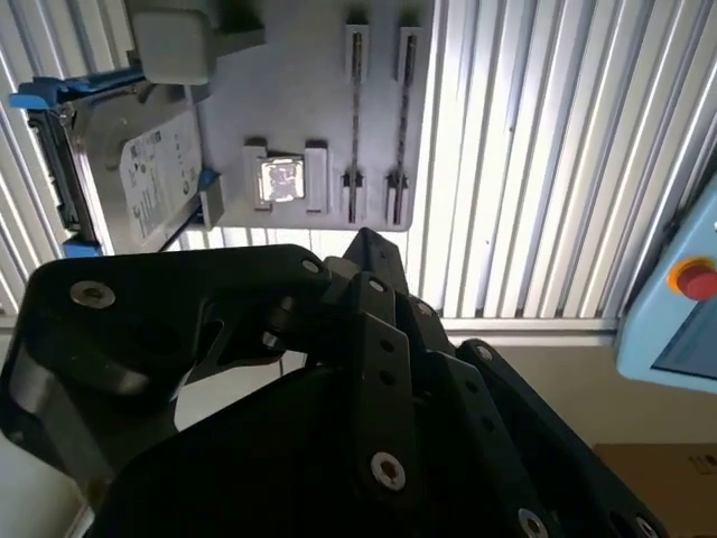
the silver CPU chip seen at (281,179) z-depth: 14 inches
